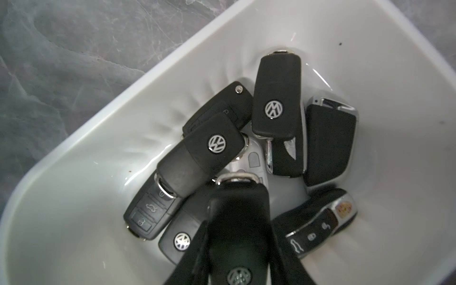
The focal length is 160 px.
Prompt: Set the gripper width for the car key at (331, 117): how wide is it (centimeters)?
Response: Approx. 3.5 cm

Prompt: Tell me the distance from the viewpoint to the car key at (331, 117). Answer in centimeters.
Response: Approx. 12.8 cm

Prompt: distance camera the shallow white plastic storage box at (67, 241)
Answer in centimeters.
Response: Approx. 10.1 cm

